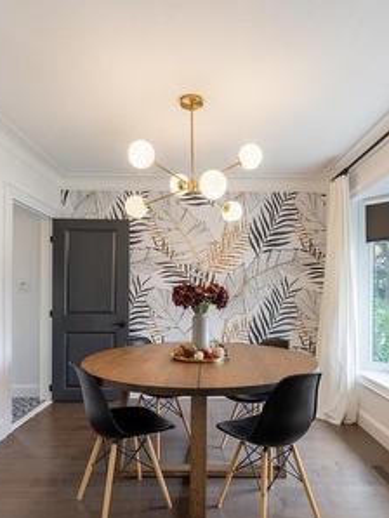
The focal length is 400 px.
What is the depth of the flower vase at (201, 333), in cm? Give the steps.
Edge pixels: (199, 312), (200, 349)
Actual size: about 24.1 cm
Apparent size = sqrt((200 - 199)^2 + (349 - 312)^2) = 37 px
Depth = focal length * actual size / apparent size = 400 * 24.1 / 37 = 260.5 cm
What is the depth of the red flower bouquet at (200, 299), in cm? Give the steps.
Edge pixels: (171, 297), (229, 297)
Actual size: about 38.3 cm
Apparent size = 229 - 171 = 58 px
Depth = focal length * actual size / apparent size = 400 * 38.3 / 58 = 264.1 cm
